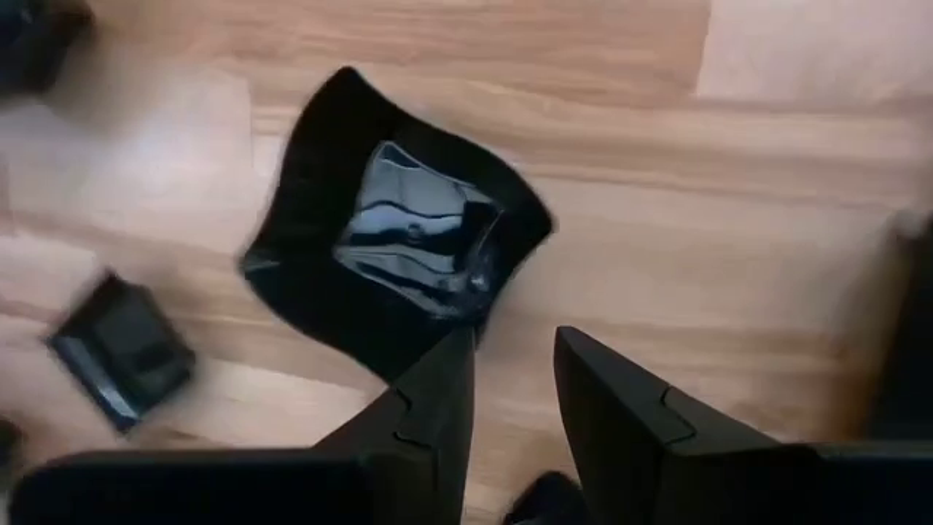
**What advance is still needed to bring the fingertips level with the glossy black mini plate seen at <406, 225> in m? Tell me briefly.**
Around 0.08 metres forward.

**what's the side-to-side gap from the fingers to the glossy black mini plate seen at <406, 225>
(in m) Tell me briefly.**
About 0.04 metres to the left, I think.

